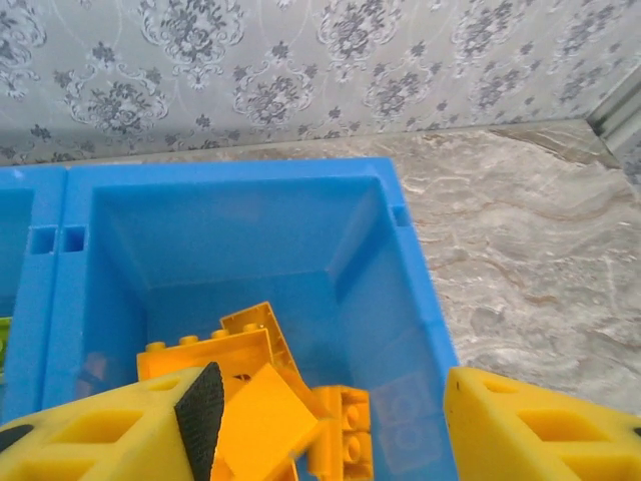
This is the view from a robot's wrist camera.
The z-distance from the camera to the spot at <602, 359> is thirty-one centimetres.
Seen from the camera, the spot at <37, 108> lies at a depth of twenty-seven centimetres.
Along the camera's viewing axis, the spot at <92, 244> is sixteen centimetres out.
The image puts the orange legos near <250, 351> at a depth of twenty-one centimetres.
